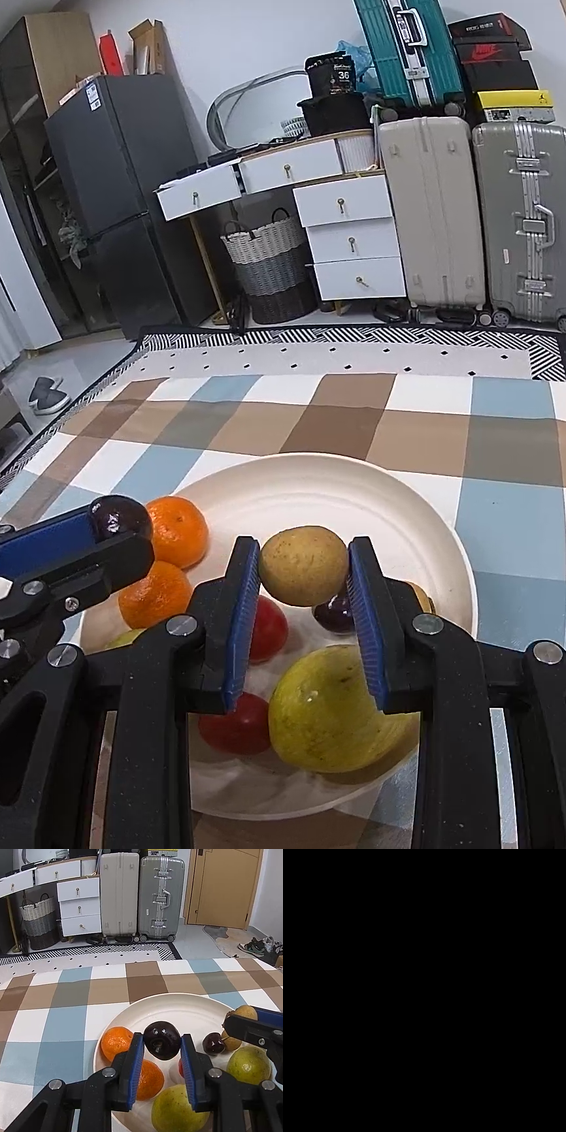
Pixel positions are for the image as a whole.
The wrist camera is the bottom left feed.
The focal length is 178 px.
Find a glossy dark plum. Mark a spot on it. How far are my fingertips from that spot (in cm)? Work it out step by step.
Where the fingertips would meet: pixel (161, 1039), depth: about 13.1 cm
Glossy dark plum: pixel (162, 1044), depth: about 12.6 cm
Ahead = object depth - fingertip depth = 12.6 - 13.1 = -0.5 cm
Right of the fingertips: about 0.0 cm
Down from the fingertips: about 0.3 cm
Total distance = sqrt(ahead^2 + right^2 + down^2) = sqrt((-0.5)^2 + 0.0^2 + 0.3^2) = 0.6 cm
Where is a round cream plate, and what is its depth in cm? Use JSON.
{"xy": [138, 1011], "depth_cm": 27.1}
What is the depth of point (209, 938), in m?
1.93
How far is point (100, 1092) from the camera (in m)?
0.06
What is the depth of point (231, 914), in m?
2.22
